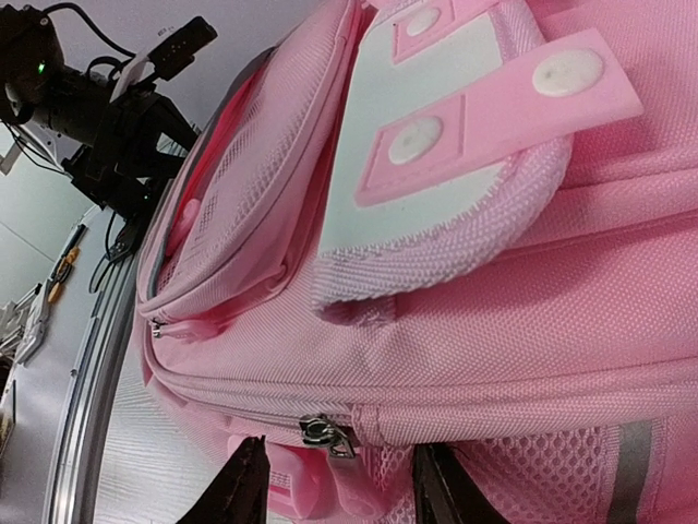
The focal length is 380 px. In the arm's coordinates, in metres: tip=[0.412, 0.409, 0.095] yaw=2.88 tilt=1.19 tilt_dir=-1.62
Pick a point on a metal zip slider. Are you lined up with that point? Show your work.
Metal zip slider: pixel (328, 433)
Going straight down, the gripper lands at: (338, 454)
Error right in the picture ≈ 0.002 m
Error up in the picture ≈ 0.004 m
Picture right, in the arm's axes = (cos(yaw), sin(yaw)) = (cos(2.88), sin(2.88)) = (-0.966, 0.259)
Picture up, in the arm's axes = (-sin(yaw), cos(yaw)) = (-0.259, -0.966)
Move = error right × picture right + error up × picture up = 0.002 × (-0.966, 0.259) + 0.004 × (-0.259, -0.966) = (-0.003, -0.003) m
Goal = tip + move = (0.412, 0.409) + (-0.003, -0.003) = (0.409, 0.406) m
Length of the move = √((-0.003)² + (-0.003)²) = 0.004 m
Lined up (within 0.02 m)? 0.004 < 0.02, so yes
